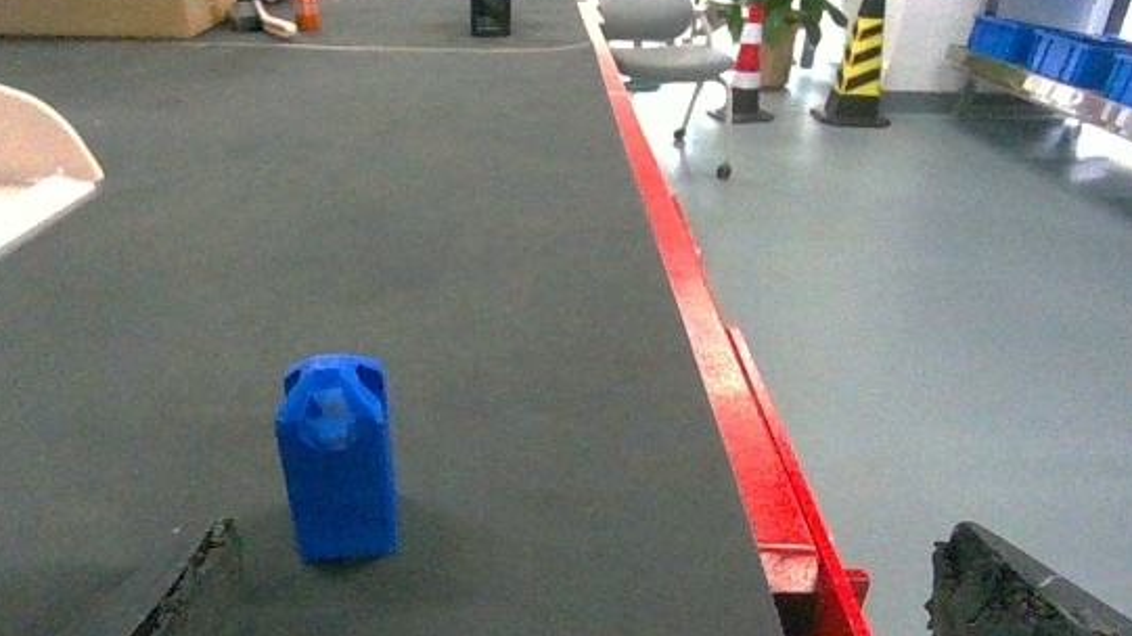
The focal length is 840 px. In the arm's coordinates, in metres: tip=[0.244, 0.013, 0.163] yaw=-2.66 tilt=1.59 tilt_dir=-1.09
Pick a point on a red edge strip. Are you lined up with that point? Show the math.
Red edge strip: pixel (775, 492)
Spot straight below the gripper: below the image
Error right in the image ≈ 0.131 m
Error up in the image ≈ 0.285 m
Image right, in the arm's axes = (cos(yaw), sin(yaw)) = (cos(-2.66), sin(-2.66)) = (-0.886, -0.463)
Image up, in the arm's axes = (-sin(yaw), cos(yaw)) = (0.463, -0.886)
Move = error right · image right + error up · image up = 0.131 · (-0.886, -0.463) + 0.285 · (0.463, -0.886) = (0.016, -0.313) m
Target = tip + move = (0.244, 0.013) + (0.016, -0.313) = (0.260, -0.300) m
Distance to move = √(0.016² + (-0.313)²) = 0.313 m
Lined up (within 0.02 m)? 0.313 ≥ 0.02, so no
